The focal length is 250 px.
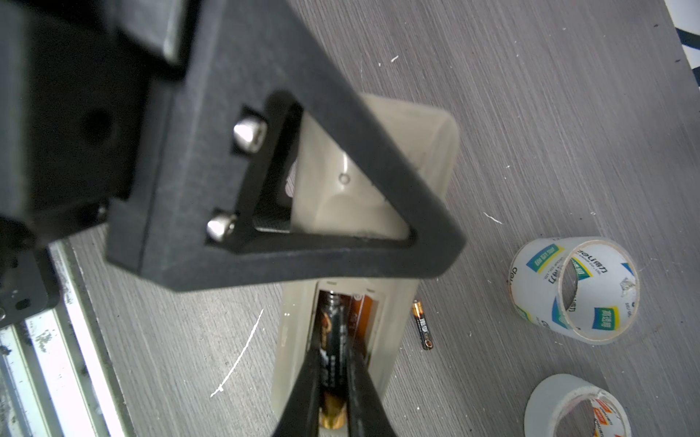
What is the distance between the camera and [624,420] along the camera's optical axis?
0.768 feet

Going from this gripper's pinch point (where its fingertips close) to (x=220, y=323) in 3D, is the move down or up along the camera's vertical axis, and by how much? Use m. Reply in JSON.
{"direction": "down", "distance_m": 0.035}

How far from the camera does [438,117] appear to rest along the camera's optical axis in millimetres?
72

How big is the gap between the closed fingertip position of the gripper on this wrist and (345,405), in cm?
1.5

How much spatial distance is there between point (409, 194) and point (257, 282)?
45 mm

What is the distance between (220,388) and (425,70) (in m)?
0.352

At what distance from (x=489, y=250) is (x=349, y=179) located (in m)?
0.246

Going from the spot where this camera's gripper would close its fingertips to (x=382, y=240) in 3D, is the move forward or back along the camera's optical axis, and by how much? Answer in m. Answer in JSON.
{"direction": "back", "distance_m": 0.021}

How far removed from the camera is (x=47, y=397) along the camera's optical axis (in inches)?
7.82

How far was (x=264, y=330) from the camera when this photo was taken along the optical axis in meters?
0.222

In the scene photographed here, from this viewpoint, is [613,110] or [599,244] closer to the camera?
[599,244]

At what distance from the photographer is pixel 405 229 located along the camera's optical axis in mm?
73

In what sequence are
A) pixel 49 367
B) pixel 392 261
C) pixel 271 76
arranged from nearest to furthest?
pixel 271 76
pixel 392 261
pixel 49 367

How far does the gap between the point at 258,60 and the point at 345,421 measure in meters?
0.102

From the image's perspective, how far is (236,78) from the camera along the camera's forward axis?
0.155ft

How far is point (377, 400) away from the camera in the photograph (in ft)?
0.219

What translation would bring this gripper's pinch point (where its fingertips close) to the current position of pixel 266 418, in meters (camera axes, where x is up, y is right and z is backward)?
(-0.113, -0.058, -0.122)

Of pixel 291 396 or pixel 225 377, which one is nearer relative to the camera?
pixel 291 396

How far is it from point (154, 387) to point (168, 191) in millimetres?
239

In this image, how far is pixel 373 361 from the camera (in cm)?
9.1

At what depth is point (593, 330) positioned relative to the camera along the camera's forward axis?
0.732 feet

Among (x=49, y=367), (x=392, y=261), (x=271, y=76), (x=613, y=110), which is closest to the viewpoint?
(x=271, y=76)

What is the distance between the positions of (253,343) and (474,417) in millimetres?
227

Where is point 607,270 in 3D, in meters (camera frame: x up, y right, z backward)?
(-0.043, 0.264, -0.236)

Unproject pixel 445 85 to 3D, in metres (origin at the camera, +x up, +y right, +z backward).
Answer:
(0.137, 0.119, -0.262)

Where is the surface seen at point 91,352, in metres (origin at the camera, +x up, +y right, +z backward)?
(-0.103, -0.203, -0.204)
